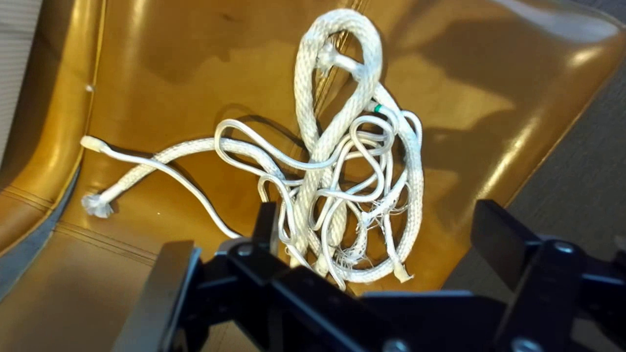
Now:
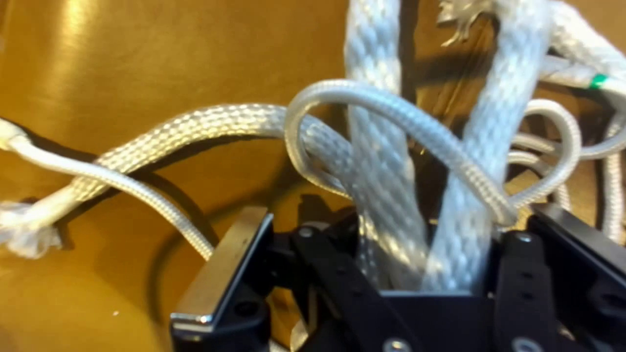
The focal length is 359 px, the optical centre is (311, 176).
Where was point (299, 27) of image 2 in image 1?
[239, 81]
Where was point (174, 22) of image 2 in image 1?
[178, 77]
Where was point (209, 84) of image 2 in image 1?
[198, 107]
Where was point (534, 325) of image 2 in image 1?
on the gripper
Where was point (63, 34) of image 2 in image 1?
[124, 82]
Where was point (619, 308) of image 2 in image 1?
on the gripper
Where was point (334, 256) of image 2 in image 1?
on the gripper
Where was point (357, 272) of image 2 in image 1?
on the gripper
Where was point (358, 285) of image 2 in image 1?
on the gripper
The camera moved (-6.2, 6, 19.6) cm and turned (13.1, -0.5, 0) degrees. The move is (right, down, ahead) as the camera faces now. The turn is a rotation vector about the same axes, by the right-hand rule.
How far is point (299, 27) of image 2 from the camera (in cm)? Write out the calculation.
Same point in image 1: (239, 81)
Lens distortion: small
Without the rotation = (239, 81) rotated by (-13.1, 0.5, 0) degrees = (245, 165)
Disparity in y = 165 - 27 = 138 px
Pixels from centre = 165 - 176 = -11 px
Depth = (focal length * move down - pixels from centre * move ahead) / disparity = (359 * 6 - (-11) * 19.6) / 138 = (2154 - (-215.6)) / 138 = 2369.6 / 138 = 17.2 cm
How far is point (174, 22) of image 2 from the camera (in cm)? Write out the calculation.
Same point in image 1: (178, 77)
Lens distortion: small
Without the rotation = (178, 77) rotated by (-13.1, 0.5, 0) degrees = (186, 162)
Disparity in y = 162 - 22 = 140 px
Pixels from centre = 162 - 176 = -14 px
Depth = (focal length * move down - pixels from centre * move ahead) / disparity = (359 * 6 - (-14) * 19.6) / 140 = (2154 - (-274.4)) / 140 = 2428.4 / 140 = 17.3 cm
